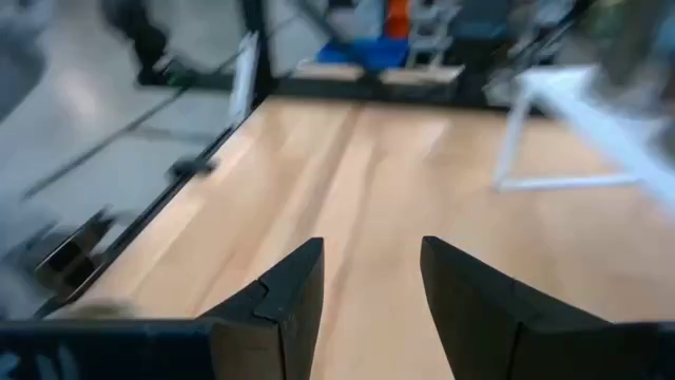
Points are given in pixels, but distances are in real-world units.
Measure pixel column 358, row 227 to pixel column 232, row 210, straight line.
14.5 cm.
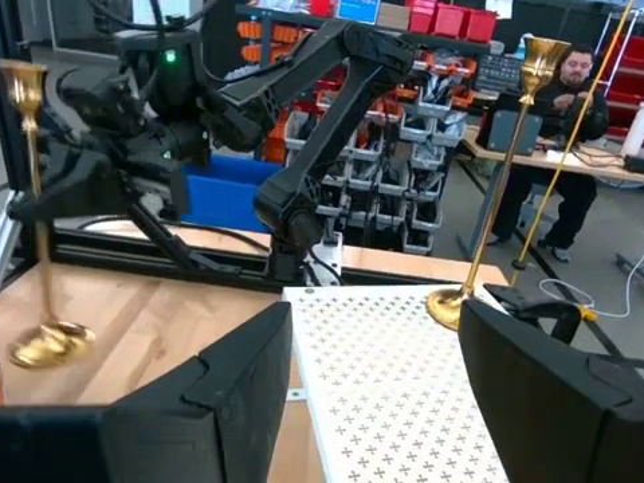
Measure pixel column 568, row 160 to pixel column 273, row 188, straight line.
200.3 cm.
